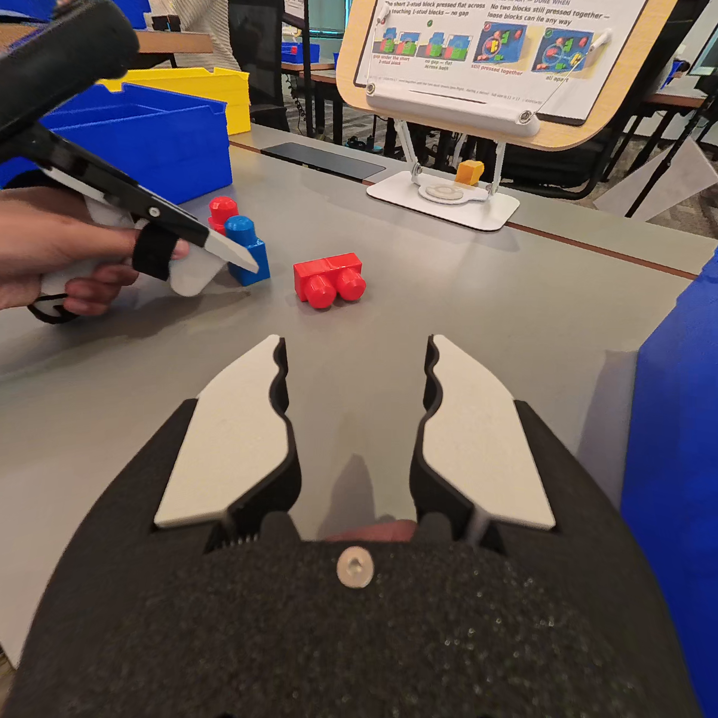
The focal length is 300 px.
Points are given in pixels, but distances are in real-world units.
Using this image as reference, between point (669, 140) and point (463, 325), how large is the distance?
253.43 inches

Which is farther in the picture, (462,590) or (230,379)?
(230,379)

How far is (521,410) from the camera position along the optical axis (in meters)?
0.086

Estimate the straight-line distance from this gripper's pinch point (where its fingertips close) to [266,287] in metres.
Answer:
0.202

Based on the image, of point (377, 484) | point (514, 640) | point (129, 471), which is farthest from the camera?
point (377, 484)

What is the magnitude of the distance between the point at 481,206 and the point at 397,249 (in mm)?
208

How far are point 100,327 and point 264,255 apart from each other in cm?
15.2

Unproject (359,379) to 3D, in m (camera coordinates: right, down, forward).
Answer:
(0.000, 0.016, 0.235)

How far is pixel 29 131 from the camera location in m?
0.172

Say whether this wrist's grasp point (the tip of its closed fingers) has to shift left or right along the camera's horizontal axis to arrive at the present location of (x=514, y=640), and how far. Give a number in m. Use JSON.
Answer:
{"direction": "right", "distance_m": 0.022}

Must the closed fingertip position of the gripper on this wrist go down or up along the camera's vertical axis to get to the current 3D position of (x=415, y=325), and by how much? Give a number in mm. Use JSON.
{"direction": "up", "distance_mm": 22}

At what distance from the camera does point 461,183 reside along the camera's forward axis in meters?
0.550

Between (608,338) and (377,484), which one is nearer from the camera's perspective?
(377,484)

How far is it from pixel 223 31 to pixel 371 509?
125.2 cm

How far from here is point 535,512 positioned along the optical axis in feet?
0.201

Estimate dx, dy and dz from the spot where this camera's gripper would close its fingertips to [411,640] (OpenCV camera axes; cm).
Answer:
(0.8, 4.8, -10.2)

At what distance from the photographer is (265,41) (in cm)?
124.4

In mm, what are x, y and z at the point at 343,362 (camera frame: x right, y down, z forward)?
(-13, 3, 246)

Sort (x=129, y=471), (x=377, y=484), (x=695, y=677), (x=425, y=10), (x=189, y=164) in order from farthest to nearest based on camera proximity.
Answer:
(x=189, y=164) → (x=425, y=10) → (x=377, y=484) → (x=695, y=677) → (x=129, y=471)

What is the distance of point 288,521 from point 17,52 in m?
0.270

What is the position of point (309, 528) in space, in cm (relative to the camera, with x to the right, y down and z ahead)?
(-2.7, 9.2, 16.3)

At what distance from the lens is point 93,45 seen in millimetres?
171

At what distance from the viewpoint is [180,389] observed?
21.8 cm

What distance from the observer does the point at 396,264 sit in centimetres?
35.4

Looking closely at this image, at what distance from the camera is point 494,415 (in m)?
0.085

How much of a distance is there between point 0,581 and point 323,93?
10.526ft

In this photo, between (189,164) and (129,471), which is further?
(189,164)
